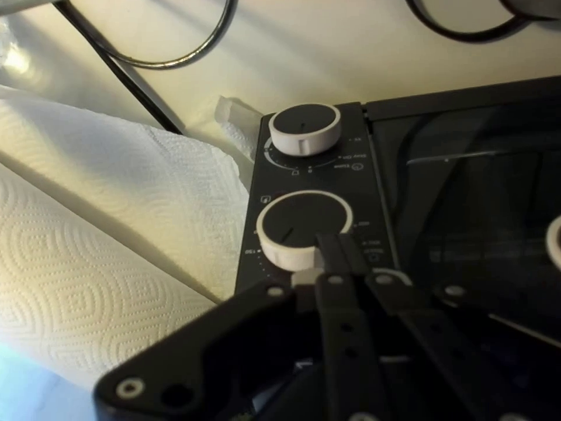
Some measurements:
What's the depth to the spot at pixel <87, 340>? Answer in a sentence.
The depth is 32 cm.
Range to the spot at pixel <62, 396>? Tell me briefly.
About 39 cm.
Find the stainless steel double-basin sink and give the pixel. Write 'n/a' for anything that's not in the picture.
n/a
What's the as-the-crow-flies distance from the spot at pixel <449, 341> to the top dial at <300, 220>? Tell me briefly. Write 'n/a' for anything that's not in the picture.
Roughly 10 cm in a straight line.
depth of the paper towel roll at <35, 251>
Answer in a sentence. Write 'n/a' for anything that's not in the picture.
The paper towel roll at <35, 251> sits about 31 cm away.
